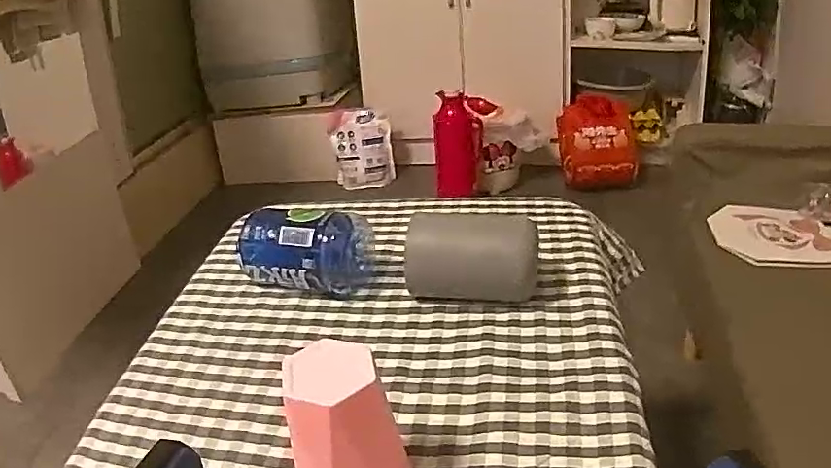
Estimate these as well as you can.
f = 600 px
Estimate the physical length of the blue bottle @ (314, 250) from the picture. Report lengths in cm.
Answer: Roughly 12.3 centimeters.
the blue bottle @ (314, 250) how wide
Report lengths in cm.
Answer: Best guess: 7.0 centimeters.
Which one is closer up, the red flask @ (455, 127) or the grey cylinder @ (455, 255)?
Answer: Going with the grey cylinder.
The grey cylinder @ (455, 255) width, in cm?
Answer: About 6.9 centimeters.
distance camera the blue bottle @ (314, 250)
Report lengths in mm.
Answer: Roughly 487 millimeters from the viewpoint.
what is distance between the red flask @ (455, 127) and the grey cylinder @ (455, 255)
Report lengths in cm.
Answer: roughly 125.4 centimeters
